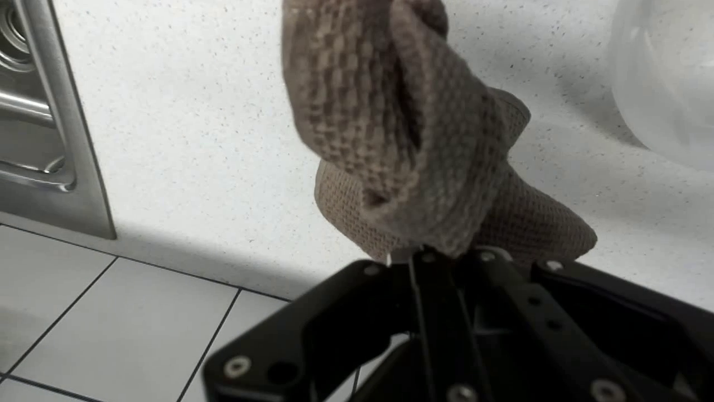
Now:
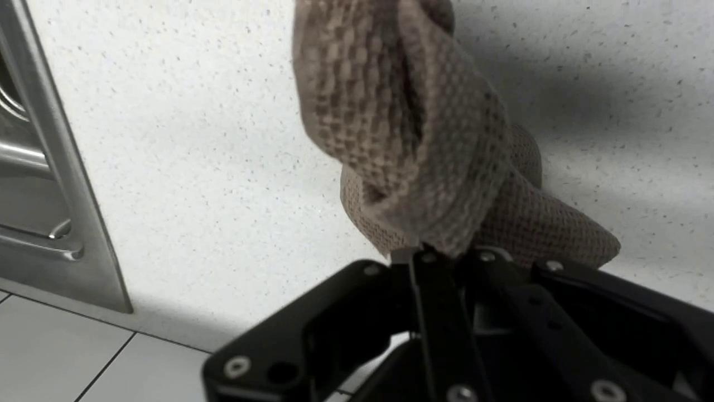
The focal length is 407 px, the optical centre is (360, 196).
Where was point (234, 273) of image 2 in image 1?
[206, 202]
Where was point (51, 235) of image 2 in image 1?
[46, 170]
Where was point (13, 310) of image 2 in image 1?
[3, 237]
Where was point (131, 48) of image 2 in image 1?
[131, 16]
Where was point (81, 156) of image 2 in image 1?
[80, 101]
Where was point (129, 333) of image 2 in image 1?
[111, 257]
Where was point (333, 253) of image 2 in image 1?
[287, 184]
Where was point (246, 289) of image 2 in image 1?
[217, 215]
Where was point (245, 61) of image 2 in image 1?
[223, 32]
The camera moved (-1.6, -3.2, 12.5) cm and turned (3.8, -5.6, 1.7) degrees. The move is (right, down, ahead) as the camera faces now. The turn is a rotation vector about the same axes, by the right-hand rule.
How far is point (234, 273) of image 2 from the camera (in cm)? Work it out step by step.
In image 1: (206, 202)
Lens distortion: small
Without the rotation = (206, 202) rotated by (-3.8, 5.6, -1.7) degrees = (250, 232)
Shift in y = 232 − 273 = -41 px
Pixels from centre = 232 − 196 = 36 px
Depth = (focal length × move down − pixels from centre × move ahead) ÷ shift = (407 × (-3.2) − 36 × 12.5) ÷ (-41) = (-1302.4 − 450) ÷ (-41) = -1752.4 ÷ (-41) = 42.7 cm
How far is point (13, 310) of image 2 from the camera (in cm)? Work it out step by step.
In image 1: (3, 237)
Lens distortion: small
Without the rotation = (3, 237) rotated by (-3.8, 5.6, -1.7) degrees = (67, 270)
Shift in x = 67 − 13 = 54 px
Pixels from centre = 67 − 360 = -293 px
Depth = (focal length × move right − pixels from centre × move ahead) ÷ shift = (407 × (-1.6) − (-293) × 12.5) ÷ 54 = (-651.2 − (-3662.5)) ÷ 54 = 3011.3 ÷ 54 = 55.8 cm
